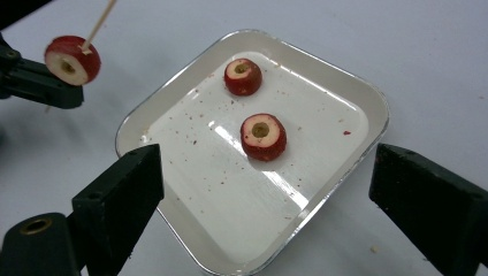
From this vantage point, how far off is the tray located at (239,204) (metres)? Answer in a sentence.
From the viewpoint of this photo, the tray located at (239,204) is 0.157 metres away.

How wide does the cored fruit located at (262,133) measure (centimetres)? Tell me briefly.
The cored fruit located at (262,133) is roughly 2.8 centimetres across.

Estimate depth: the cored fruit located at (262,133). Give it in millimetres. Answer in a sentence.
Measured from the camera, the cored fruit located at (262,133) is 157 millimetres away.

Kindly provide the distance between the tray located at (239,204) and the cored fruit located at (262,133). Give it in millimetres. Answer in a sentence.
Going straight from the tray located at (239,204) to the cored fruit located at (262,133) covers 46 millimetres.

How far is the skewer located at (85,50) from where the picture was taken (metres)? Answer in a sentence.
The estimated depth of the skewer located at (85,50) from the camera is 0.156 metres.

